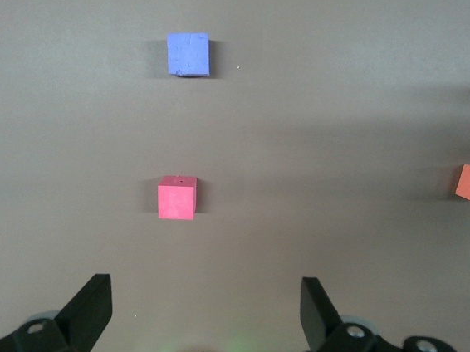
How far are the tips of the gripper jaws from the purple-blue block seen at (188, 49)?
(A) 16 inches
(B) 35 inches
(C) 75 inches
A
Say the move that gets the fingers lined up with the red-pink block seen at (177, 190).
(A) right by 3 inches, up by 0 inches
(B) left by 3 inches, up by 0 inches
B
how far till the fingertips are even with the red-pink block seen at (177, 190)
(A) 28 inches
(B) 8 inches
(C) 15 inches
(D) 53 inches
C
